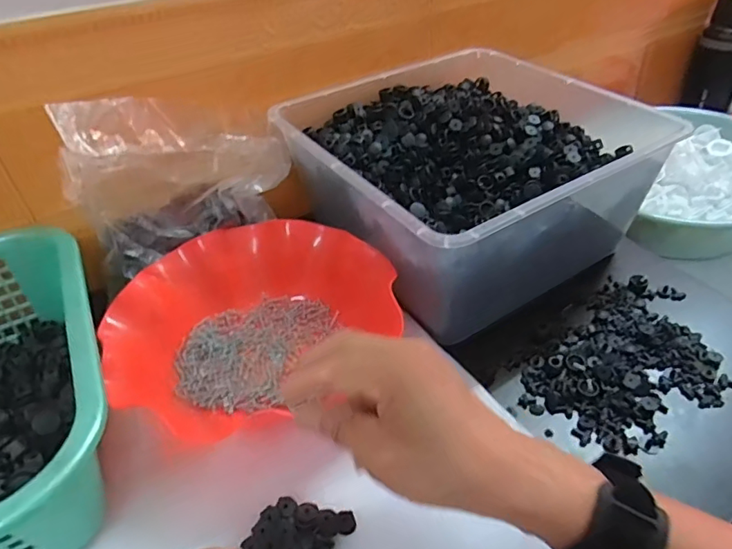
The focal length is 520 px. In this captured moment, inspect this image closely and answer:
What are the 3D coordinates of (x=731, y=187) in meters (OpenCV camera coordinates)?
(0.476, -0.113, 0.657)

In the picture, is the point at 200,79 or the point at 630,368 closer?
the point at 630,368

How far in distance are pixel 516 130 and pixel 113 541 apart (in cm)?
49.8

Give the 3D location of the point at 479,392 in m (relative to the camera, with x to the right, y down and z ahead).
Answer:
(0.090, 0.094, 0.411)

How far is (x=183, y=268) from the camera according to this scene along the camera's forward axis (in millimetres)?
477

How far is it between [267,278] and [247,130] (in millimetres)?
167

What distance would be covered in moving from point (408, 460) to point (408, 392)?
0.03 m

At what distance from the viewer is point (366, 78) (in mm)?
593

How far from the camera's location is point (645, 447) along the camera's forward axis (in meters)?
0.38

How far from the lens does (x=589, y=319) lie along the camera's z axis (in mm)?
476

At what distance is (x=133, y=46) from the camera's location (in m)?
0.47

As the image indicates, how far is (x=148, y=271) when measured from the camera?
1.520 ft

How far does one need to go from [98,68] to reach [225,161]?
0.13m

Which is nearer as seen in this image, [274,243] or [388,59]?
[274,243]

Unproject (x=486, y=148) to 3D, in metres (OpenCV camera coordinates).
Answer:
(0.126, -0.131, 0.539)

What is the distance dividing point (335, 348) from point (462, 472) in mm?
95

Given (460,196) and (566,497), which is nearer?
(566,497)

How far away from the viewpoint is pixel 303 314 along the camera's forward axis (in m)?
0.49

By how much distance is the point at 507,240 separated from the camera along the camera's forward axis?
1.345 ft

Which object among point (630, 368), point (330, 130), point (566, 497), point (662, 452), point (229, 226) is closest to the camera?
point (566, 497)

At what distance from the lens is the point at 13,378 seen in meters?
0.42

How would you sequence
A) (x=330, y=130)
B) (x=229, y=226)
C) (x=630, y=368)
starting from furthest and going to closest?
(x=330, y=130), (x=229, y=226), (x=630, y=368)

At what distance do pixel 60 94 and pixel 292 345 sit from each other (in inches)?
11.55
